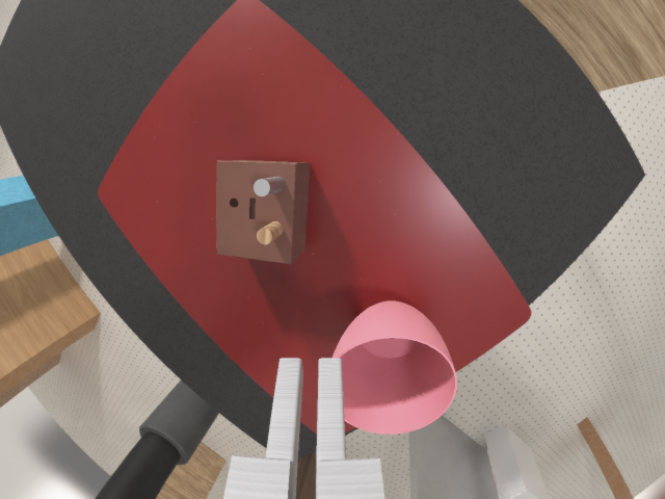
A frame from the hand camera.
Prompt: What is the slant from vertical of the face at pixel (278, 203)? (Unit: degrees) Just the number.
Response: 90

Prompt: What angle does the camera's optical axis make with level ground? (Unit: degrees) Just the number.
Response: 72

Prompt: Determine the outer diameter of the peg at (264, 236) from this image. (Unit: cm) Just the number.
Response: 1.0

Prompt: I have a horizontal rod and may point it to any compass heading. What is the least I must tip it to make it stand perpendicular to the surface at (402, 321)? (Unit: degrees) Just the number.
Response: 3

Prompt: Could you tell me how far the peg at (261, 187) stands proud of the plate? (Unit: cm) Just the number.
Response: 2.9

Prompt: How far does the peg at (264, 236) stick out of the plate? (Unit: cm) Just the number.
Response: 2.2

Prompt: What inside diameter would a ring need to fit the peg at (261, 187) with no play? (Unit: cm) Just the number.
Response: 1.0

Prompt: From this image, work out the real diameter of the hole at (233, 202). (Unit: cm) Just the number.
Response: 0.7

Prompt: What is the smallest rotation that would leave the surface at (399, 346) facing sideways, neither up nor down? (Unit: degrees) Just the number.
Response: 90

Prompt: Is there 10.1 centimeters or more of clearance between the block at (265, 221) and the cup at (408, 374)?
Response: Nope

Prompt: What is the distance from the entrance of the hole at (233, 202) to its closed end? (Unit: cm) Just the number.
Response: 0.8

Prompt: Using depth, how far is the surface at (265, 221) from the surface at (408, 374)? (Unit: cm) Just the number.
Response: 17.0

